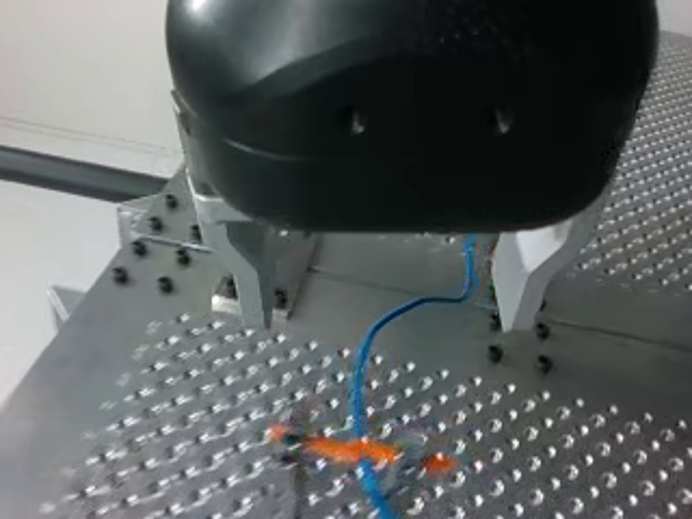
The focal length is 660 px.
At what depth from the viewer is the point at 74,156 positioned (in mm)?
1764

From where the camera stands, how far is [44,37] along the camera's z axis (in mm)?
1668

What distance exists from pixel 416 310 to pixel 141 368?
0.176 meters

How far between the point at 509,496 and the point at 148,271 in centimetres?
25.8

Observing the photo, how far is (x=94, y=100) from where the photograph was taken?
5.777 ft

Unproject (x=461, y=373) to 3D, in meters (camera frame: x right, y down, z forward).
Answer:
(0.069, 0.068, 0.390)

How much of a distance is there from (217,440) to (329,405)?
0.065m

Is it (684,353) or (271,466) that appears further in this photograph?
(684,353)

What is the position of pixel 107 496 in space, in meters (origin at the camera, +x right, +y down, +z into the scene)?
(-0.109, 0.108, 0.298)

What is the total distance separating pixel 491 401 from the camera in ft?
1.247

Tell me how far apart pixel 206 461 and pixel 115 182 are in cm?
31.7

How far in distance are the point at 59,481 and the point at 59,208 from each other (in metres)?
1.412

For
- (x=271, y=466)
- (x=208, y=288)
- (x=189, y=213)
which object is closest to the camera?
(x=271, y=466)

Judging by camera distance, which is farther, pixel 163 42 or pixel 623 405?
pixel 163 42

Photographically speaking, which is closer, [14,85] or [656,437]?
[656,437]

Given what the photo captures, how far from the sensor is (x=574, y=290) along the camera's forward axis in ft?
1.540

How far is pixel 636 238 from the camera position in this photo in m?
0.535

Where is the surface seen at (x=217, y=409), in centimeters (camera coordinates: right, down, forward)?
(-6.8, 8.0, 34.5)

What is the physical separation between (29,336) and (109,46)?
782mm

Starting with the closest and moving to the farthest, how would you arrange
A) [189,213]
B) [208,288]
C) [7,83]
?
[208,288] < [189,213] < [7,83]

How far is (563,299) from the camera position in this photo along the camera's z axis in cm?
46.0

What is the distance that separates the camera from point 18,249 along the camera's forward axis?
145.4cm

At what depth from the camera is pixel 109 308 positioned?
0.396 m
